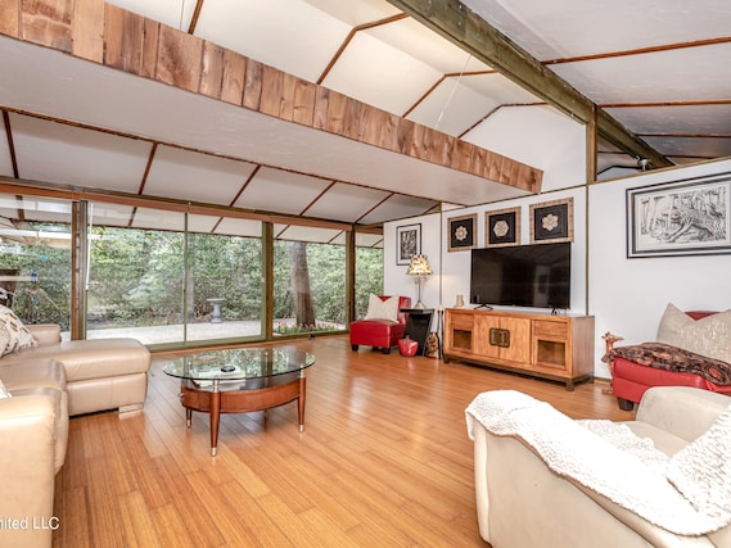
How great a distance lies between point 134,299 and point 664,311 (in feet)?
20.9

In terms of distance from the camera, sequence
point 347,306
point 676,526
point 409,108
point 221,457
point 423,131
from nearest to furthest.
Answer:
point 676,526 → point 221,457 → point 423,131 → point 409,108 → point 347,306

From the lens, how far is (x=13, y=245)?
464 centimetres

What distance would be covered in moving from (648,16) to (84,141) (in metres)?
5.17

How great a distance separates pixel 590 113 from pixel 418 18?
2.72 metres

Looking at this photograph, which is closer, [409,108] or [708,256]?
[708,256]

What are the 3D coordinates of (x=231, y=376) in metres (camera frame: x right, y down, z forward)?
(-0.90, 0.69, 2.51)

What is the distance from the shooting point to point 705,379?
2.65 m

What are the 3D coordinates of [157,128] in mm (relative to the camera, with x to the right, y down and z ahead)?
(-1556, -1083, 2773)

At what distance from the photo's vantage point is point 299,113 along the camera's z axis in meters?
2.64

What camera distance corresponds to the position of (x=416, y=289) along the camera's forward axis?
6370mm

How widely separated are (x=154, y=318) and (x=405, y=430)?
4.48 metres

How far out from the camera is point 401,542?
1525mm

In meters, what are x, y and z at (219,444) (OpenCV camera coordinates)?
(-0.95, 1.11, 2.42)

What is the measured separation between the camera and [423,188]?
4405 millimetres

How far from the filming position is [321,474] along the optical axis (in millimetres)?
2060

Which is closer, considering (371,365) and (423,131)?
(423,131)

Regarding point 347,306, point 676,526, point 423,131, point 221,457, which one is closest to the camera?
point 676,526

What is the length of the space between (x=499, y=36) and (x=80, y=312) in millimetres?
5650

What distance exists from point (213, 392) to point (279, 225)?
4699 millimetres

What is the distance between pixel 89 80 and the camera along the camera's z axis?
6.88ft

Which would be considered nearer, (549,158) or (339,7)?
(339,7)

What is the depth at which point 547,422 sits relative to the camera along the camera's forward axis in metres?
1.13
